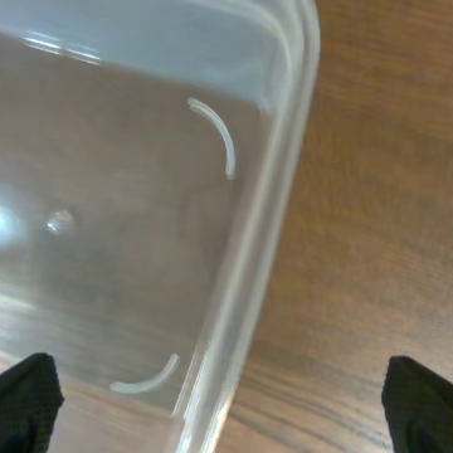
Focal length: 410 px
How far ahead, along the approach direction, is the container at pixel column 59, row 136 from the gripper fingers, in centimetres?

13 centimetres ahead.

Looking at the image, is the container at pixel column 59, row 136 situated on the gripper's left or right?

Should be left.

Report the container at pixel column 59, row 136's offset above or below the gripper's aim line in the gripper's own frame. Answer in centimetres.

Move the gripper 3 centimetres up.

